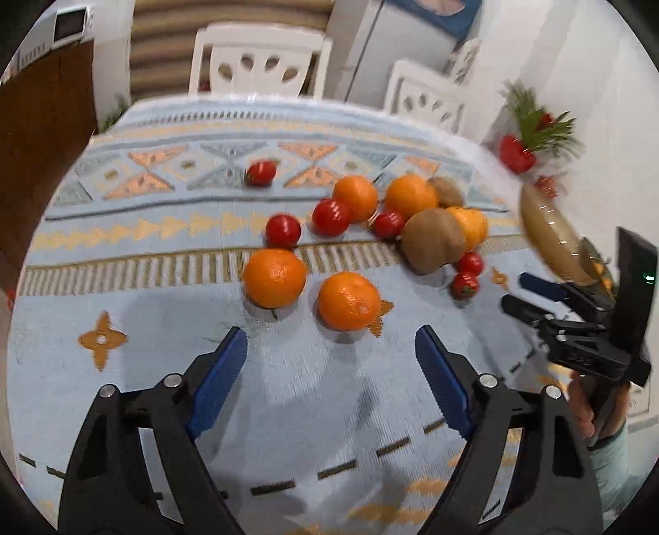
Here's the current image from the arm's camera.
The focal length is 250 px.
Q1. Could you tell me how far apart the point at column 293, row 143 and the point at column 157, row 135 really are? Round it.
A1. approx. 8 inches

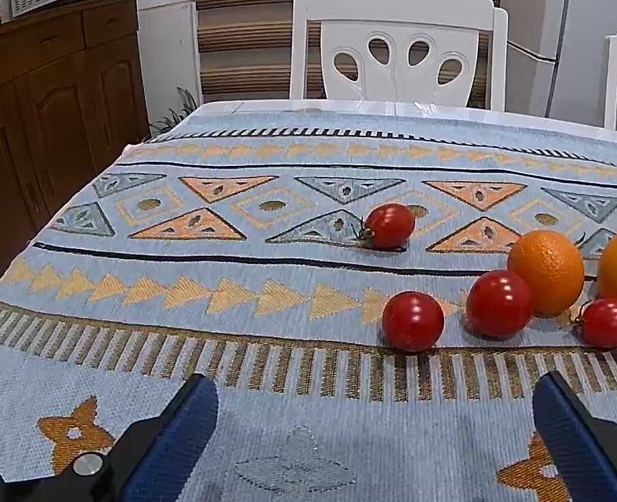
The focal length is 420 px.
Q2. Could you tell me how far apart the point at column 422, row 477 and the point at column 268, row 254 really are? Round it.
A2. approx. 6 inches

